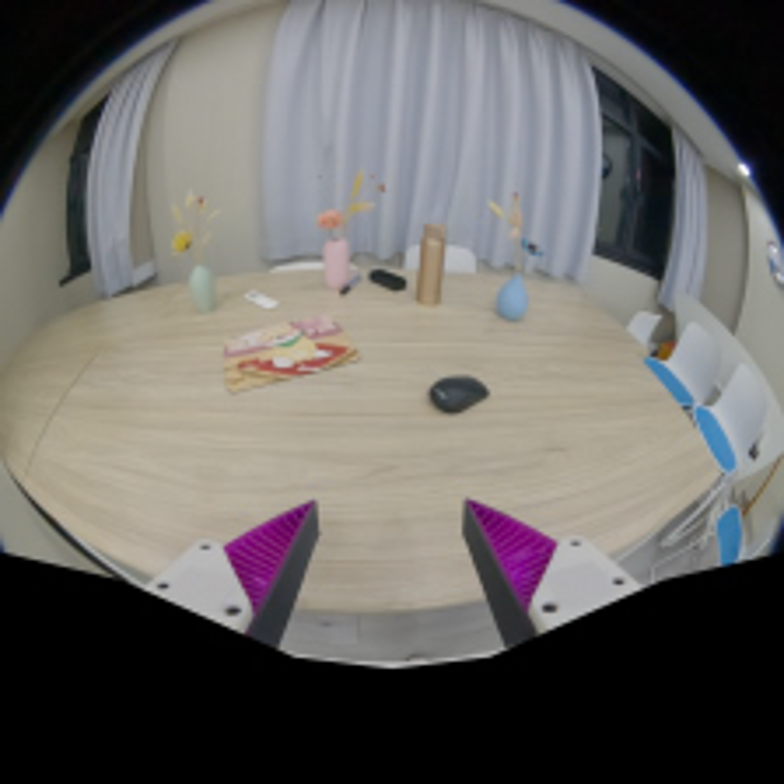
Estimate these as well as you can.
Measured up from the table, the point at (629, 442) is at 0.0 inches.
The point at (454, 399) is 0.8 inches above the table.
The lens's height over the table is 12.7 inches.
